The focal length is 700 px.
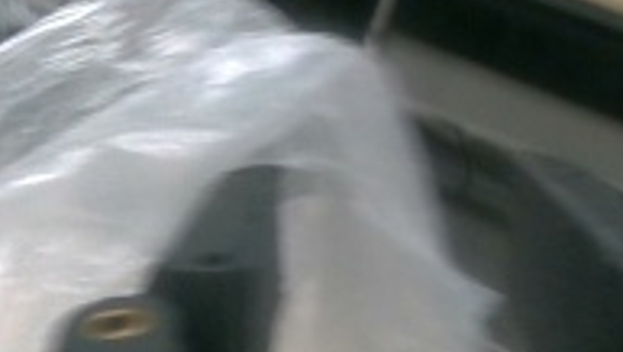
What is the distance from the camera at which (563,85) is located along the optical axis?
58.07 inches

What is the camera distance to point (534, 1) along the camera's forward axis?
846 millimetres

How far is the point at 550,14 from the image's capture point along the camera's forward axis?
84.5 cm

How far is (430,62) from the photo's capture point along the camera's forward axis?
1535 mm

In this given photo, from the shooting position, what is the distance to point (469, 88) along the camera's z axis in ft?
5.04

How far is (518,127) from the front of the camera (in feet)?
5.04

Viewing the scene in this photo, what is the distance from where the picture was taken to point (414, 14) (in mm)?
1489

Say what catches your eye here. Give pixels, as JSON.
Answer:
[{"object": "bag", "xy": [62, 176]}]
